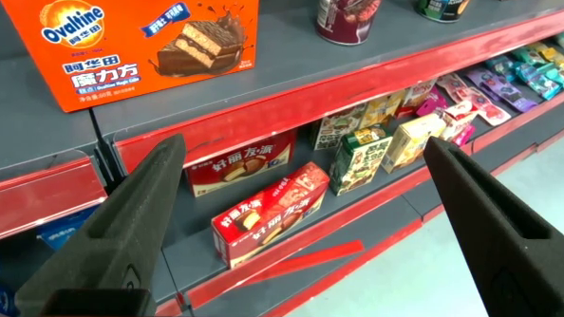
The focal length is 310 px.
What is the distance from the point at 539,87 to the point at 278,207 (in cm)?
96.9

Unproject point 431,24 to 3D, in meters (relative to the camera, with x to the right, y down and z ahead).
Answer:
(0.207, -0.186, 0.421)

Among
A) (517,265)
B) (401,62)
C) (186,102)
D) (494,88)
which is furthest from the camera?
(494,88)

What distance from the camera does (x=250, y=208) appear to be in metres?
0.55

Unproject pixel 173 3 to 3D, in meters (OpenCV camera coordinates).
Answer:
(-0.082, -0.117, 0.231)

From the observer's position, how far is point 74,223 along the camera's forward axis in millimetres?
489

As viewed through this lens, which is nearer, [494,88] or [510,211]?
[510,211]

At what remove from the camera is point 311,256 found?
101.6 cm

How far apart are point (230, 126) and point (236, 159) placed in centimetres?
38.0

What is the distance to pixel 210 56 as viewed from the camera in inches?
11.00

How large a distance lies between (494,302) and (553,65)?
1.27 metres

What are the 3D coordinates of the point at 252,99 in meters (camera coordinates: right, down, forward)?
(-0.028, -0.056, 0.292)

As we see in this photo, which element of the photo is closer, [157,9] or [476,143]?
[157,9]

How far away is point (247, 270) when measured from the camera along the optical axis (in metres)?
0.62

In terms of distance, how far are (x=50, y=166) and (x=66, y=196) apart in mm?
26

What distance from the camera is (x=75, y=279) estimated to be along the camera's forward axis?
67mm

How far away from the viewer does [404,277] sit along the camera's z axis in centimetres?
124.9

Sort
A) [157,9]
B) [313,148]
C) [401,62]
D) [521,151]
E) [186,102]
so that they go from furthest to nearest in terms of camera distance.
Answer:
[521,151], [313,148], [401,62], [186,102], [157,9]

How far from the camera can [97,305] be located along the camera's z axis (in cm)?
6.1

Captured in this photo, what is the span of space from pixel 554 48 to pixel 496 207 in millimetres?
1380

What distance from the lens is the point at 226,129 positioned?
0.28 m

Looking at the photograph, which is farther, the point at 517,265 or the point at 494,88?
the point at 494,88

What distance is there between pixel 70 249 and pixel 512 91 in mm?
1202
